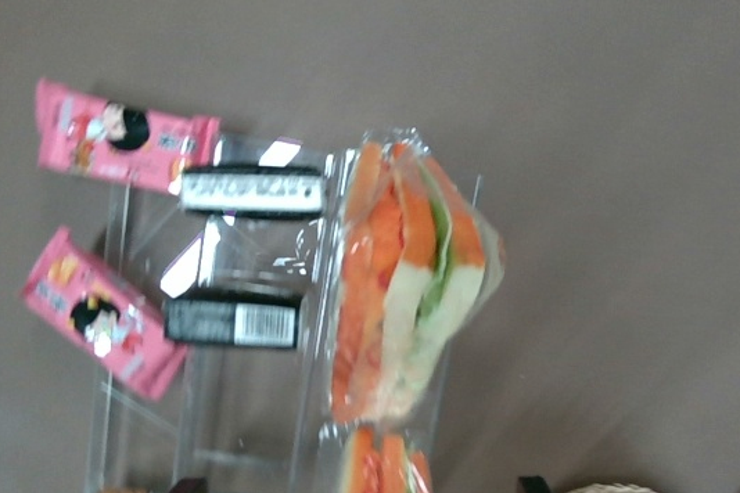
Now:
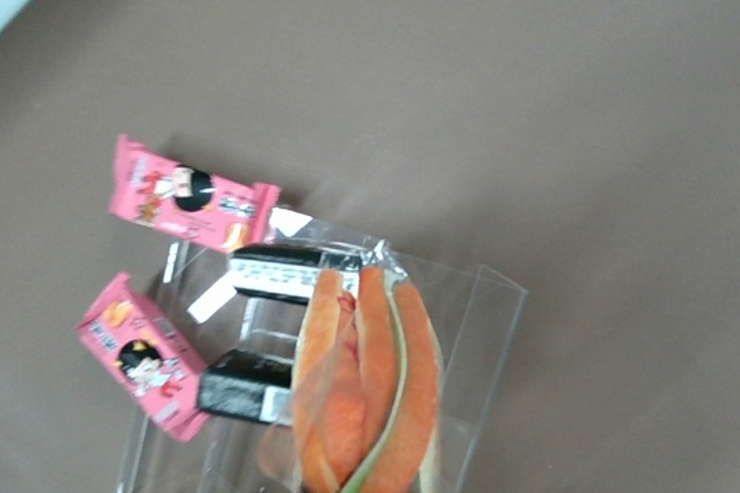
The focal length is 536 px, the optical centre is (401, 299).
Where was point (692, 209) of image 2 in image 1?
[625, 107]
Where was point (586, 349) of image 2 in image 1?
[543, 255]
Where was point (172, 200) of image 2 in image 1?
[106, 143]
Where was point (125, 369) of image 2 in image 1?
[81, 328]
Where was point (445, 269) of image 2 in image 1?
hidden
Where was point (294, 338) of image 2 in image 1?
[254, 281]
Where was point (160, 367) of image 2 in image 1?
[117, 320]
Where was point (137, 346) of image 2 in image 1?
[90, 305]
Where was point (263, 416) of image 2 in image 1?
[237, 337]
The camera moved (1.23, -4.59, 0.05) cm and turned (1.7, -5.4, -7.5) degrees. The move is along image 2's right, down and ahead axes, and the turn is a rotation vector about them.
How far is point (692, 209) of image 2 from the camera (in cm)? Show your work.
In image 1: (625, 107)
Lens distortion: small
Without the rotation = (625, 107) rotated by (-1.7, 5.4, 7.5) degrees = (708, 151)
Parallax in y = 151 - 209 = -58 px
Pixels from centre = 151 - 299 = -148 px
Depth = (focal length * move down - pixels from centre * move ahead) / parallax = (536 * (-4.59) - (-148) * 0.05) / (-58) = (-2460.24 - (-7.4)) / (-58) = -2452.84 / (-58) = 42.3 cm
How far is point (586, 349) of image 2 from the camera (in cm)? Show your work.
In image 1: (543, 255)
Lens distortion: small
Without the rotation = (543, 255) rotated by (-1.7, 5.4, 7.5) degrees = (602, 293)
Parallax in y = 293 - 349 = -56 px
Pixels from centre = 293 - 299 = -6 px
Depth = (focal length * move down - pixels from centre * move ahead) / parallax = (536 * (-4.59) - (-6) * 0.05) / (-56) = (-2460.24 - (-0.3)) / (-56) = -2459.94 / (-56) = 43.9 cm
